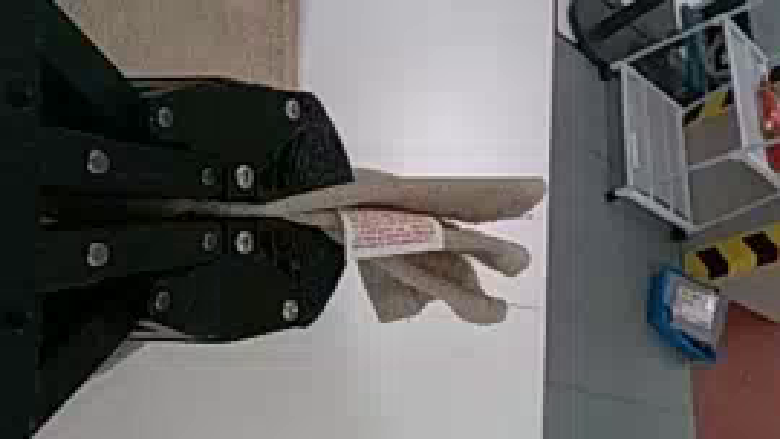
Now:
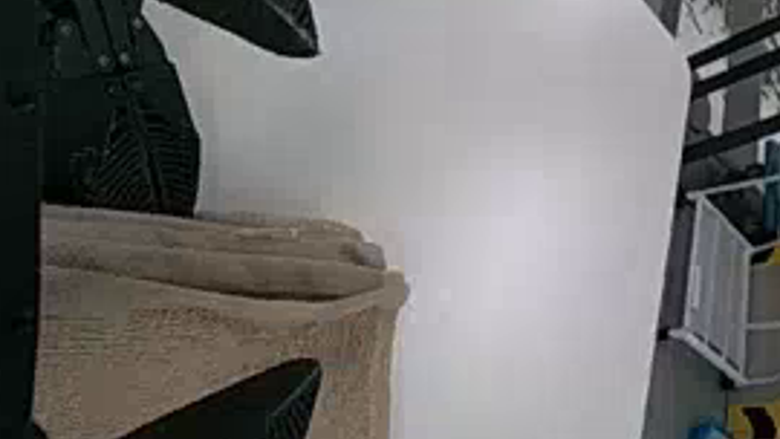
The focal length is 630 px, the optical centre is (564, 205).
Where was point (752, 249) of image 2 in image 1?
[683, 110]
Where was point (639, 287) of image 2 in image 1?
[529, 45]
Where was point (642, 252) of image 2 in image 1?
[527, 19]
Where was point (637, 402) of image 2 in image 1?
[540, 131]
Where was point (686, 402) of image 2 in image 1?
[642, 255]
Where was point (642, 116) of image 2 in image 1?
out of view
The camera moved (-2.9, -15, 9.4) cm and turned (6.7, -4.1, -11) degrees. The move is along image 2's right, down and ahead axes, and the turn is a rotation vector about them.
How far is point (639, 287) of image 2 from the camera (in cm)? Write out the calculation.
Match in image 1: (529, 45)
Lens distortion: small
Without the rotation = (529, 45) rotated by (-6.7, 4.1, 11) degrees = (598, 122)
Parallax in y = 122 - 287 = -165 px
Pixels from centre = 122 - 205 = -83 px
Depth = (focal length * move down - pixels from centre * move ahead) / parallax = (630 * (-15) - (-83) * 9.4) / (-165) = (-9450 - (-780.2)) / (-165) = -8669.8 / (-165) = 52.5 cm
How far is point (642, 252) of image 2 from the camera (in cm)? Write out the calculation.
Match in image 1: (527, 19)
Lens distortion: small
Without the rotation = (527, 19) rotated by (-6.7, 4.1, 11) degrees = (601, 97)
Parallax in y = 97 - 252 = -155 px
Pixels from centre = 97 - 205 = -108 px
Depth = (focal length * move down - pixels from centre * move ahead) / parallax = (630 * (-15) - (-108) * 9.4) / (-155) = (-9450 - (-1015.2)) / (-155) = -8434.8 / (-155) = 54.4 cm
